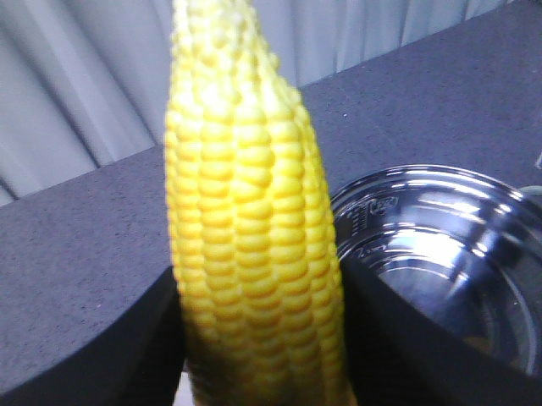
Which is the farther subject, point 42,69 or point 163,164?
point 163,164

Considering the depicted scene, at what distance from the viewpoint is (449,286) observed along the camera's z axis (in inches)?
16.84

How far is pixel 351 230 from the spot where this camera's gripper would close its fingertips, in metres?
0.293

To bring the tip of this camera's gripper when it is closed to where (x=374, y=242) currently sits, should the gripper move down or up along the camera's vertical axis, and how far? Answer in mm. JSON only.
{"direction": "down", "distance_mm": 29}

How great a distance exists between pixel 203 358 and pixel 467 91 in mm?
639

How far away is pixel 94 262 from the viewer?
0.522m

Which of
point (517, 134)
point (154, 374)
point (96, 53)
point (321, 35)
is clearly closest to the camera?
point (154, 374)

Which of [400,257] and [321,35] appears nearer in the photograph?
[400,257]

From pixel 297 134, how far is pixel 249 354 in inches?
2.01

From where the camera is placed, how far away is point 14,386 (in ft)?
1.455

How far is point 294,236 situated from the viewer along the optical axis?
0.090 metres

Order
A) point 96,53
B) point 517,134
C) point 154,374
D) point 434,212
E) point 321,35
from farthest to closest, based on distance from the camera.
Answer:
point 321,35 > point 517,134 > point 96,53 > point 434,212 > point 154,374

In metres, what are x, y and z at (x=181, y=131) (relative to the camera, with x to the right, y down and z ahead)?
(-0.017, -0.011, 0.089)

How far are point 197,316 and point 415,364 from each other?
0.162 feet

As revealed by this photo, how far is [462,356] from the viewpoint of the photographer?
0.071 meters

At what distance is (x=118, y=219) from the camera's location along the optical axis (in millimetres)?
557

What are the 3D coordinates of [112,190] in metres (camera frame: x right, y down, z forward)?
(-0.210, 0.009, 0.589)

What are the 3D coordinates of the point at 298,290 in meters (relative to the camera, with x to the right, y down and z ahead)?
(0.008, 0.024, 0.093)

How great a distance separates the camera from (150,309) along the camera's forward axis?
0.088 metres

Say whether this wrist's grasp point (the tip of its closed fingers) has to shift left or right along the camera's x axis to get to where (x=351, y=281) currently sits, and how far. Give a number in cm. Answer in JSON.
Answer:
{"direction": "right", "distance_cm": 2.2}

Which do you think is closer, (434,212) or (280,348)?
(280,348)

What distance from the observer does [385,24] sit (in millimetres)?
679

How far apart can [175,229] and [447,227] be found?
0.375 m

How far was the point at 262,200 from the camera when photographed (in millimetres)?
87

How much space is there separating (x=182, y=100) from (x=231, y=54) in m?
0.014

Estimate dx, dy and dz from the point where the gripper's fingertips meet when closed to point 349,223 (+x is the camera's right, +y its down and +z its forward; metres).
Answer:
(0.083, 0.007, 0.275)

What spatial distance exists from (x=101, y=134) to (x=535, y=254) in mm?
527
